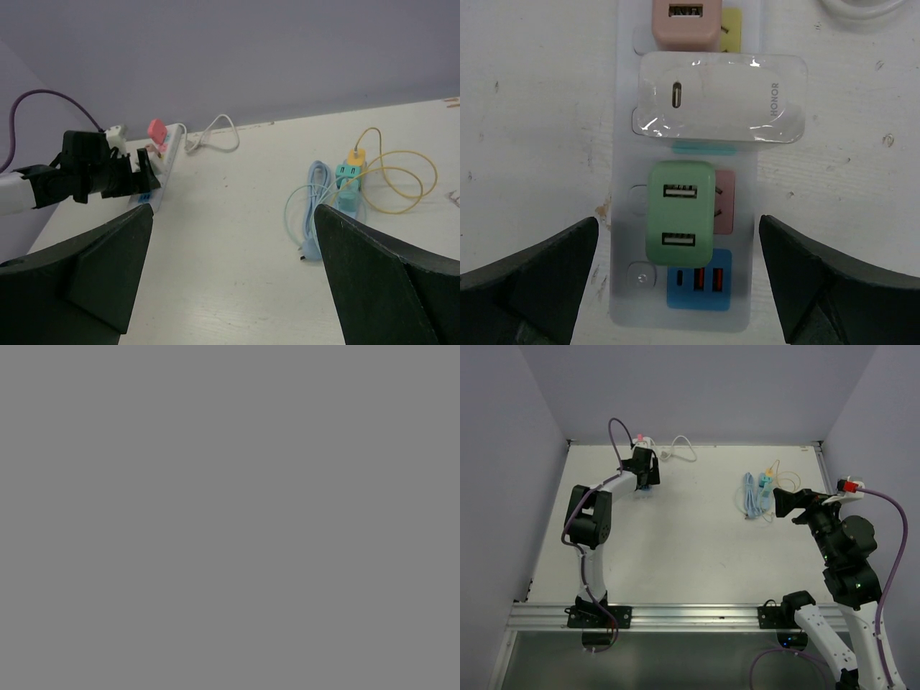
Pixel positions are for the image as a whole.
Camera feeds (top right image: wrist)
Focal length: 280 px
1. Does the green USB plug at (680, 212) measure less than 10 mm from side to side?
Nope.
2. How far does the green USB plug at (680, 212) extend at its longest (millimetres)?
Approx. 41 mm.
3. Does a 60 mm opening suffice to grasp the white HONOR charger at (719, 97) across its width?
Yep.
